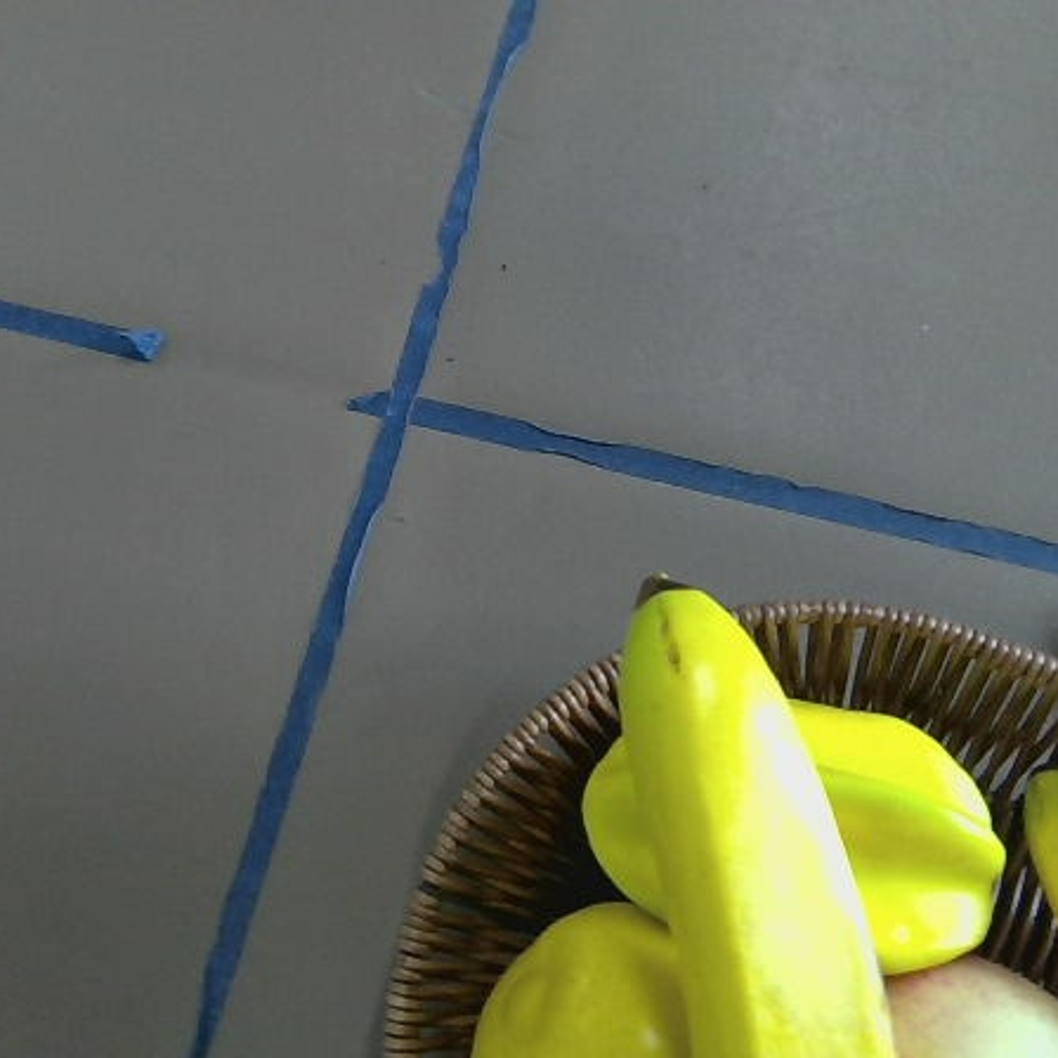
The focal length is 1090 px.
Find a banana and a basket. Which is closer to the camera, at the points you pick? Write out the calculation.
Banana: at (787, 1026), depth ≈ 20.9 cm
Basket: at (1014, 709), depth ≈ 29.6 cm
Depths: 20.9 < 29.6
Closer: banana
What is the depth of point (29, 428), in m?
0.386
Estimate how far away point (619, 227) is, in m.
0.377
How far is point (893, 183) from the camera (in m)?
0.370
